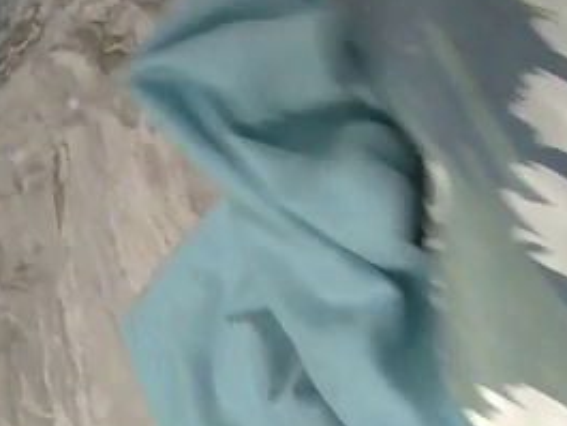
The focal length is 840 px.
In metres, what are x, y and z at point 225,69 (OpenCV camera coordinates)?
(-0.014, -0.035, 0.203)

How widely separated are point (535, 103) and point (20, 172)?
349mm

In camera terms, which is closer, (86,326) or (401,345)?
(401,345)

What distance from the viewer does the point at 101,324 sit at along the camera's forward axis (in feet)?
1.338

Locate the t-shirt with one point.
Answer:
(319, 405)

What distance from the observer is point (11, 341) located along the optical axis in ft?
1.489

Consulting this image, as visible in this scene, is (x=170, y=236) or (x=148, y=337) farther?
(x=170, y=236)

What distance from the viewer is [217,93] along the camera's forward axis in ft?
0.662

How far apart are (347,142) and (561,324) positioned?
0.210 feet

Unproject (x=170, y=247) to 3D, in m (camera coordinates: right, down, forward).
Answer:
(-0.053, 0.016, 0.385)

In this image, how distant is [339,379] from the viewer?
8.71 inches

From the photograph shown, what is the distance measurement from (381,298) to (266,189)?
4.1 cm

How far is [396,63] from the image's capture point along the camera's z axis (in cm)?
20.3

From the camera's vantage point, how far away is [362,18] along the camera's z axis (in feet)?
0.690

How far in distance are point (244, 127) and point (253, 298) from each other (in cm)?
12.7

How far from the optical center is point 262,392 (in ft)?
0.952

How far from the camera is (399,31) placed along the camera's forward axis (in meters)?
0.207

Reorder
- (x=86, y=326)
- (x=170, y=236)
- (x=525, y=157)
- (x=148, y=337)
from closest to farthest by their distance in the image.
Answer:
(x=525, y=157) < (x=148, y=337) < (x=170, y=236) < (x=86, y=326)
